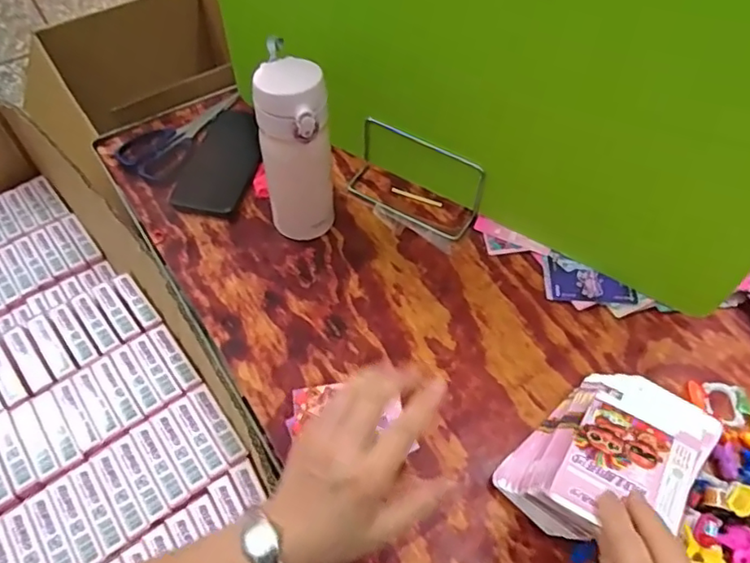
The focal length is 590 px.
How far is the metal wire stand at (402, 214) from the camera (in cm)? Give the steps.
Edge pixels: (362, 157), (479, 209)
Actual span ≈ 14.3 cm
Span in the image = √((479 − 362)² + (209 − 157)²) = 128 px
Distance = focal length × actual span / span in the image = 590 × 14.3 / 128 = 65.9 cm
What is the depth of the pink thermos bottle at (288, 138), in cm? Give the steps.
Edge pixels: (275, 36), (301, 241)
Actual span ≈ 20.6 cm
Span in the image = √((301 − 275)² + (241 − 36)²) = 207 px
Distance = focal length × actual span / span in the image = 590 × 20.6 / 207 = 58.7 cm
